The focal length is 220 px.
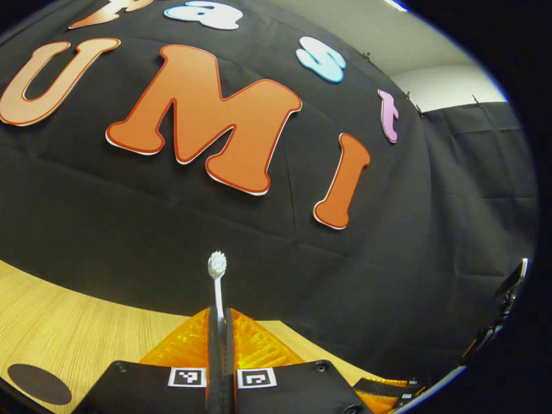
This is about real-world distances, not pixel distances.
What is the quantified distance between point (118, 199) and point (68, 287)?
0.270 m

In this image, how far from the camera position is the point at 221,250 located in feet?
1.479

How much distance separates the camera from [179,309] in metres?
0.420

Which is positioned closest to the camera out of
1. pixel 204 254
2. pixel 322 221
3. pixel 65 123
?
pixel 65 123

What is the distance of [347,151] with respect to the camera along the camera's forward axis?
590mm

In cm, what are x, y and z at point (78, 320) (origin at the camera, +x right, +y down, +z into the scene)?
(-37.9, 27.0, 22.4)

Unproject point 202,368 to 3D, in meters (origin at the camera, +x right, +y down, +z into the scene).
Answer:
(-0.024, 0.074, 0.058)

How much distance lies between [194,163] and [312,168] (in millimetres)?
306

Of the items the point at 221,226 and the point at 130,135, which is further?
the point at 221,226

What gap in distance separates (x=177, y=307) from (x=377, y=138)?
0.861 meters

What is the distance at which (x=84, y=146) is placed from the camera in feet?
0.817

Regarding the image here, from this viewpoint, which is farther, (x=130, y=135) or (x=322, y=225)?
(x=322, y=225)

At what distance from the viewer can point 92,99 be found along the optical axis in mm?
233

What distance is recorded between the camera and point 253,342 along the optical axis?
8.9cm

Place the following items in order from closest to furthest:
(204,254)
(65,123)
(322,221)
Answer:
1. (65,123)
2. (204,254)
3. (322,221)

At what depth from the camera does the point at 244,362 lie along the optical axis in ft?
0.232

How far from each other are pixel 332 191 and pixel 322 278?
0.288 metres

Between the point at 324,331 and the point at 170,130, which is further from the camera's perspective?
the point at 324,331

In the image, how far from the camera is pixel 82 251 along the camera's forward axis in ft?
0.893

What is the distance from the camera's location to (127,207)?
321mm

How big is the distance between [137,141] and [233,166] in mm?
199

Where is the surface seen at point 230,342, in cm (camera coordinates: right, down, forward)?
(-1.9, 8.0, 8.8)

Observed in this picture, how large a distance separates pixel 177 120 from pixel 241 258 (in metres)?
0.376
